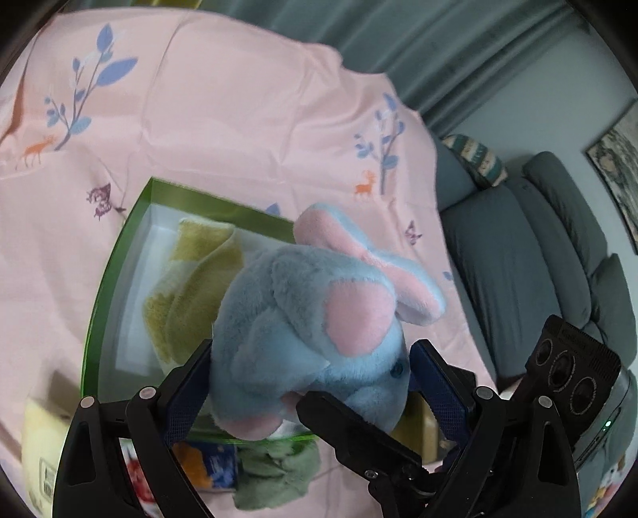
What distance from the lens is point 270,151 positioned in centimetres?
37.6

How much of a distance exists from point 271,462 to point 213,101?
0.445 meters

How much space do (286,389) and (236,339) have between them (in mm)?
27

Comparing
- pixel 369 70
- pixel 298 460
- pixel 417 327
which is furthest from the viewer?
pixel 369 70

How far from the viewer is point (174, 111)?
0.257 meters

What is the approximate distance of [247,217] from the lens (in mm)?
231

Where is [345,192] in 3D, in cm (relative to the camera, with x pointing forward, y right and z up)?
(44.9, 5.5, 15.1)

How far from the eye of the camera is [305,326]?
82 mm

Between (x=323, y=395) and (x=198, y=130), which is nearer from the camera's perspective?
(x=323, y=395)

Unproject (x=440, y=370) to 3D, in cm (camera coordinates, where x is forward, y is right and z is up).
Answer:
(8.3, 4.9, -3.9)

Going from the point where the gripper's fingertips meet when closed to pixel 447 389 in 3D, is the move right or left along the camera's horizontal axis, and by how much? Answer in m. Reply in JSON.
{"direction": "right", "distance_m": 0.048}

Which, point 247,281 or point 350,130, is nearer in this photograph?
point 247,281

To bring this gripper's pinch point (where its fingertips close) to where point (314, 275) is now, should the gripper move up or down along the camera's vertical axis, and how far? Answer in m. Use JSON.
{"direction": "up", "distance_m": 0.034}

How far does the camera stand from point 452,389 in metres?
0.071

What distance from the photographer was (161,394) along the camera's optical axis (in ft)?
0.214

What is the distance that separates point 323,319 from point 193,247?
176 mm

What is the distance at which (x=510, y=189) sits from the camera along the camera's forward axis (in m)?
0.703

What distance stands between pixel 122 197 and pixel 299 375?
275 millimetres

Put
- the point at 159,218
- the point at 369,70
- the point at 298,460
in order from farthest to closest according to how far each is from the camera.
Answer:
the point at 369,70 > the point at 159,218 > the point at 298,460

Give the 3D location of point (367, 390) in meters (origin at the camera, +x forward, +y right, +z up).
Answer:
(0.091, 0.021, -0.049)

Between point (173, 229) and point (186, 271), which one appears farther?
point (173, 229)

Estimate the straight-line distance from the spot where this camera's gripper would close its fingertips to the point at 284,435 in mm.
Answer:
80

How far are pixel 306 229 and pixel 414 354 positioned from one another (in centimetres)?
7.5

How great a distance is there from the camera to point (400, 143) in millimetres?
463

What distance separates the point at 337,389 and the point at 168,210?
0.223 meters

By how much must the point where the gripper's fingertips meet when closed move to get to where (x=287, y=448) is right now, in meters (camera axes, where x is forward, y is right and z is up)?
(0.044, -0.025, -0.119)

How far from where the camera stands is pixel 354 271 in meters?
0.082
